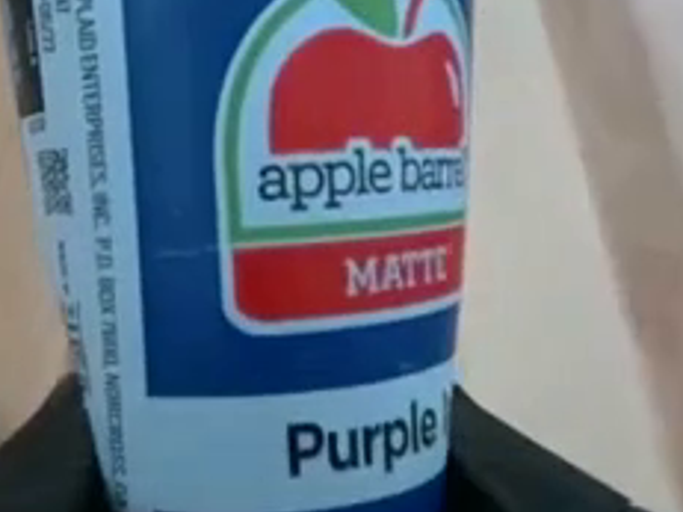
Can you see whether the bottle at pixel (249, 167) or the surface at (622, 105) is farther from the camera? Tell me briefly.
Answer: I'd go with the surface at (622, 105).
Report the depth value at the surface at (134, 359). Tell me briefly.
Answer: The surface at (134, 359) sits about 0.075 metres away.
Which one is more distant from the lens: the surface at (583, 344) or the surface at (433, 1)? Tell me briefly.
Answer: Farther: the surface at (583, 344)
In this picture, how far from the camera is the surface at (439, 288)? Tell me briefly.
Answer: 0.081 metres from the camera.
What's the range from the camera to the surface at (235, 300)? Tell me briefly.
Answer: Maybe 0.073 metres.
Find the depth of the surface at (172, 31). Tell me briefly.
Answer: That's 0.070 metres.
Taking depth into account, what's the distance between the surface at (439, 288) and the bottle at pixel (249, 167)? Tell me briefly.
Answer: That's roughly 0.020 metres.
